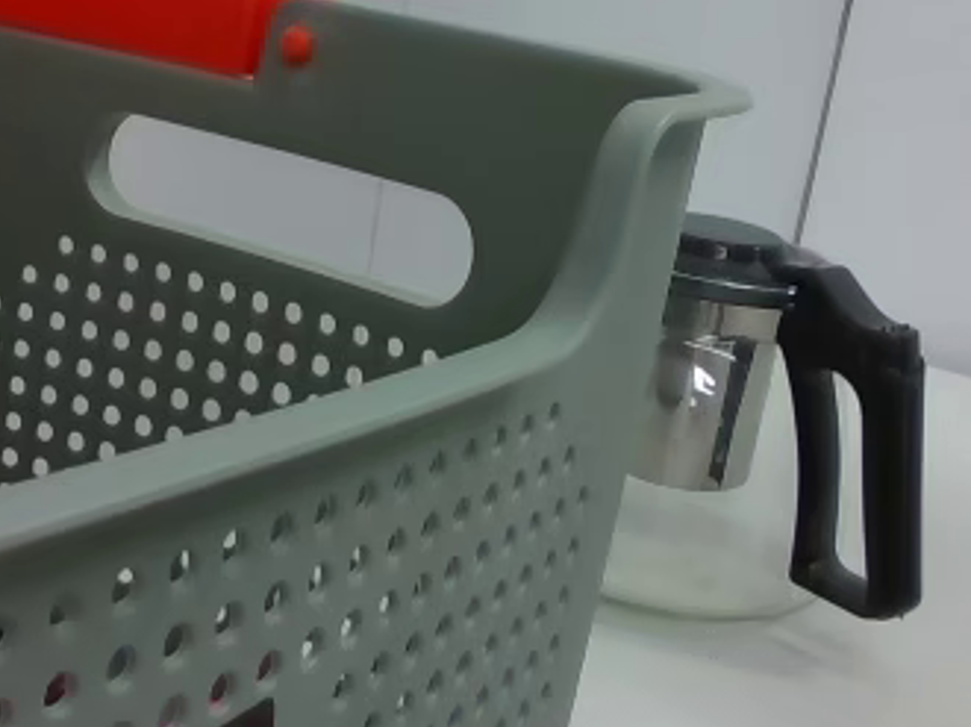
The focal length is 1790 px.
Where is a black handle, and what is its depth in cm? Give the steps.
Location: (837, 331)
Edge pixels: (846, 272), (863, 616)
Size in pixels = sqrt((863 - 846)^2 + (616 - 272)^2) = 344 px
True size ≈ 10.8 cm
Depth = focal length * true size / size in pixels = 1790 * 10.8 / 344 = 56.2 cm
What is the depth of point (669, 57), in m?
0.83
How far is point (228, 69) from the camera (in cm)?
42.9
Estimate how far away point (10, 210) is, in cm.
46.4
